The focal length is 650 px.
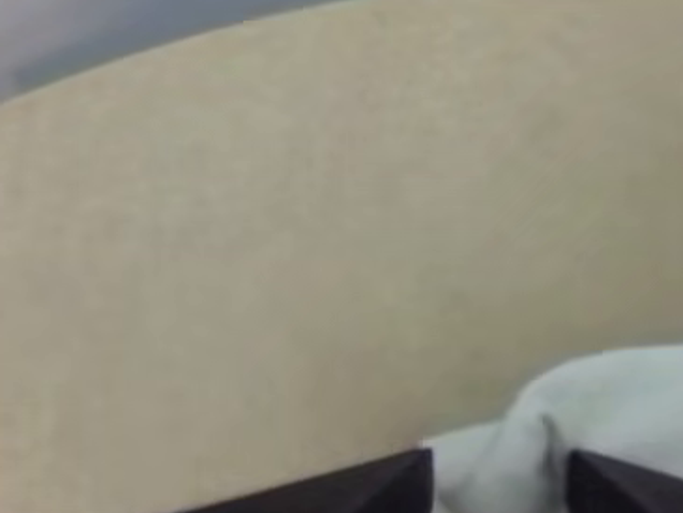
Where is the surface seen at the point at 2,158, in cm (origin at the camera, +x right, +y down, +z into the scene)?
(-14.8, -4.3, 24.9)

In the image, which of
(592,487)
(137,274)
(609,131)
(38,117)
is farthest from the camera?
(38,117)

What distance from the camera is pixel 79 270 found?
0.207 m

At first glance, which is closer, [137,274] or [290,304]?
[290,304]

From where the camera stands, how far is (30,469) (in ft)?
0.603

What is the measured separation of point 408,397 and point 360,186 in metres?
0.062

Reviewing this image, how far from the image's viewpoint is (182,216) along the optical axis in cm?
20.0

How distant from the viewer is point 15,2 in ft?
1.199

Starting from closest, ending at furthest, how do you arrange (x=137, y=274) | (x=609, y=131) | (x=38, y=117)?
(x=609, y=131)
(x=137, y=274)
(x=38, y=117)

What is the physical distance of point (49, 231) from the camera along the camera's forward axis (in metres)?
0.220

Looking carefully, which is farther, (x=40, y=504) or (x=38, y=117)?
(x=38, y=117)

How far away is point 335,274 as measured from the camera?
17.4 centimetres

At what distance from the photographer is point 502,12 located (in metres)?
0.195

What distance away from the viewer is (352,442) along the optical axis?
0.505 ft

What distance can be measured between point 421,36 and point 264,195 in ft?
0.234

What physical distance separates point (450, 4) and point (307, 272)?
0.335ft

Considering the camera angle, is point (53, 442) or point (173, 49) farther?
point (173, 49)

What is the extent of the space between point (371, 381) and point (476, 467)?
0.041 meters

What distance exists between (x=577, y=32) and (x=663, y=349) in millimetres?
107

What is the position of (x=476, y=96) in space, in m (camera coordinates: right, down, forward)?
(0.038, -0.048, 0.184)

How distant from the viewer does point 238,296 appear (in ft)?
0.595

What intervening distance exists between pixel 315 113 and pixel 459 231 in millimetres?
64

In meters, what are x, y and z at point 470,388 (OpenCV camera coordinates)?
(0.030, 0.032, 0.150)
